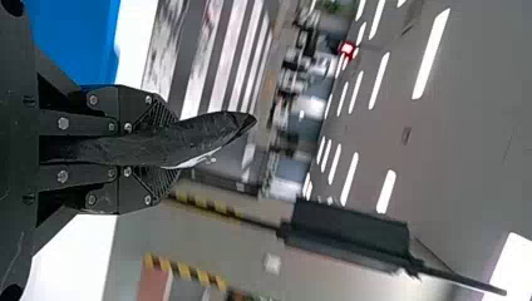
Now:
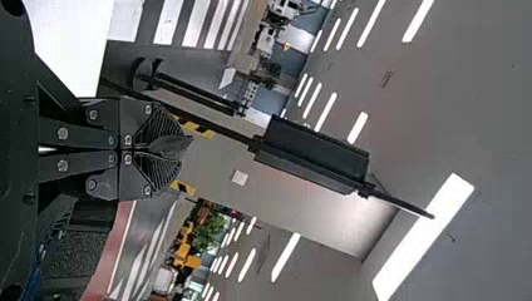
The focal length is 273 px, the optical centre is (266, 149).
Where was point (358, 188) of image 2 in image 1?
[404, 266]
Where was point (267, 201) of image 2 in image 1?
[305, 286]
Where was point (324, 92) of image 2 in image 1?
[345, 154]
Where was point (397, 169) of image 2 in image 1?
[442, 231]
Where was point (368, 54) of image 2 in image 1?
[381, 114]
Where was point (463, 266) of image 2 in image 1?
out of view
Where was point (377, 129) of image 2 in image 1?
[408, 188]
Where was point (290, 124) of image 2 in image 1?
[316, 204]
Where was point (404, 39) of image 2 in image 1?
[414, 96]
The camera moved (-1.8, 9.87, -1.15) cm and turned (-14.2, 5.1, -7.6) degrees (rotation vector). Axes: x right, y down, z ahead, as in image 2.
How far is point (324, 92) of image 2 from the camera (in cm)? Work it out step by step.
Match in image 1: (345, 154)
Lens distortion: small
Without the rotation = (345, 154) rotated by (14.2, -5.1, 7.6) degrees = (324, 95)
Shift in y = 95 - 92 = 3 px, too small to triangulate
Depth ≈ 712.3 cm
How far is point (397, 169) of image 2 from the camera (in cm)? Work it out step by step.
Match in image 1: (442, 231)
Lens distortion: small
Without the rotation = (442, 231) rotated by (14.2, -5.1, 7.6) degrees = (395, 178)
Shift in y = 178 - 169 = 9 px, too small to triangulate
Depth ≈ 287.9 cm
